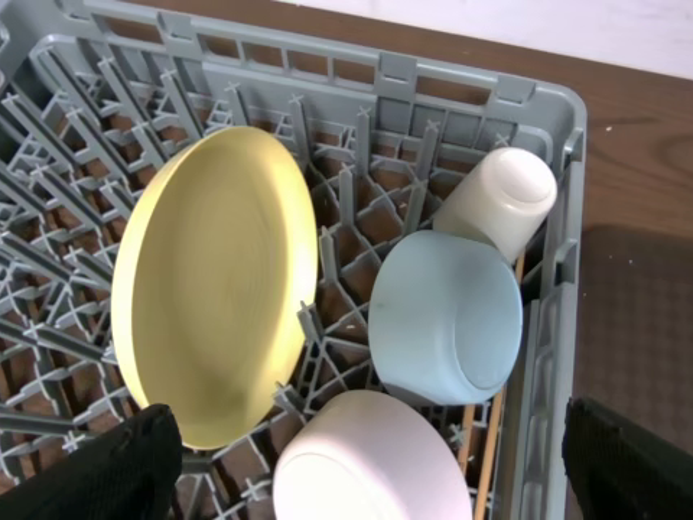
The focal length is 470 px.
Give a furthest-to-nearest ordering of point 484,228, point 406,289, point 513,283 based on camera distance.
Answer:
1. point 484,228
2. point 513,283
3. point 406,289

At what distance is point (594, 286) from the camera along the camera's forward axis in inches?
15.36

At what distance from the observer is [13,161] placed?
1.430 ft

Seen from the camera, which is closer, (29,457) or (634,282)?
(29,457)

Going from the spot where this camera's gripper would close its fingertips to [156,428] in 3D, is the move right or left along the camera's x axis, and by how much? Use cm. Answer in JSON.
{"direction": "left", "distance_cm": 3.8}

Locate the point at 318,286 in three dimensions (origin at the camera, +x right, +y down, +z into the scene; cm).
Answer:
(-2.3, 2.2, 38.9)

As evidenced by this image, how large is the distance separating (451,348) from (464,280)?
0.039m

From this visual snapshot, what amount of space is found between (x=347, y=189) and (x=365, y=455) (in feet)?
0.644

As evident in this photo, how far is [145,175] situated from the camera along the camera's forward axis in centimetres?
44.1

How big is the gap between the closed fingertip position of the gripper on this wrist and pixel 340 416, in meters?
0.177

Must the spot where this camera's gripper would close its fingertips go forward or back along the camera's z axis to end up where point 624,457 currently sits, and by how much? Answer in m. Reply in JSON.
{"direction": "back", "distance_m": 0.023}

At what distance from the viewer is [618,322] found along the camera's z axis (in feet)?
1.237

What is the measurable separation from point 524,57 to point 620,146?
0.470ft

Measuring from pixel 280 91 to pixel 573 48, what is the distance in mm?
320

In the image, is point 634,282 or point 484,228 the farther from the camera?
point 634,282

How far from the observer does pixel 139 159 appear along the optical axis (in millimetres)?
441

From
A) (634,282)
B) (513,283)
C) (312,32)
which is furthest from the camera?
(312,32)

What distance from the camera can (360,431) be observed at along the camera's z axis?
250 millimetres

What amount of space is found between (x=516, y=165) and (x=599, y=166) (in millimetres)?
180

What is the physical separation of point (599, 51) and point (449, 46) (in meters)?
0.159

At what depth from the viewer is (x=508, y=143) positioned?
406mm

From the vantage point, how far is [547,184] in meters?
0.318

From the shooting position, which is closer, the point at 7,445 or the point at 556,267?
the point at 556,267

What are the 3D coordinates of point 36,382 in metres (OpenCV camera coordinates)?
(-0.233, 0.092, 0.359)

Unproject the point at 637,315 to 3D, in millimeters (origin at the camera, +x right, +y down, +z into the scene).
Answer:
(243, 47, 379)

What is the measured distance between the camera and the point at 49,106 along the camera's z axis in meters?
0.461

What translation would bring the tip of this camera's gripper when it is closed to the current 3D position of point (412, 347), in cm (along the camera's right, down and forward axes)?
(3.4, 1.6, 16.9)
